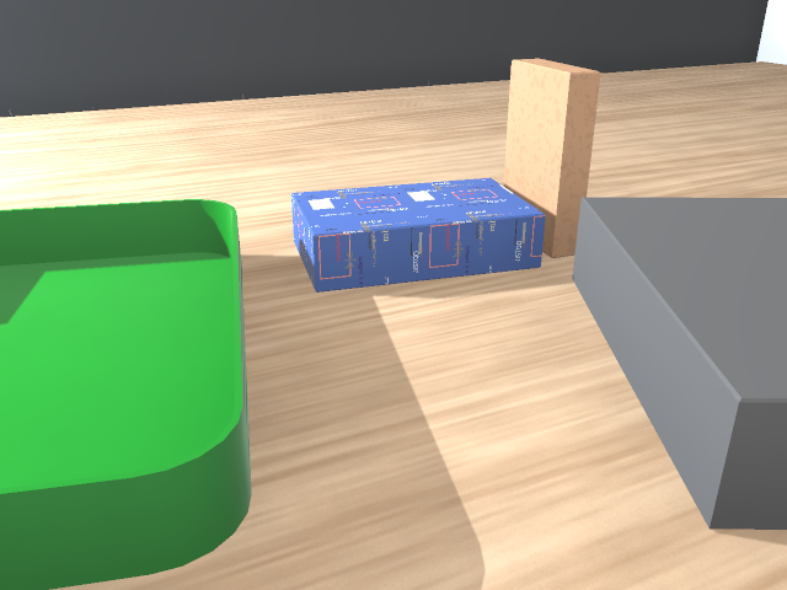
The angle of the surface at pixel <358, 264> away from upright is 0 degrees.
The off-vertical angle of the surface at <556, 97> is 0 degrees.
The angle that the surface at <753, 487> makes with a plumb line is 0 degrees.
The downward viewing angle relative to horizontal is 25 degrees.
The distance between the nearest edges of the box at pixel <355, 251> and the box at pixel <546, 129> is 0.6 cm.
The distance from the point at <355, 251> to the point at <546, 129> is 11.4 cm.
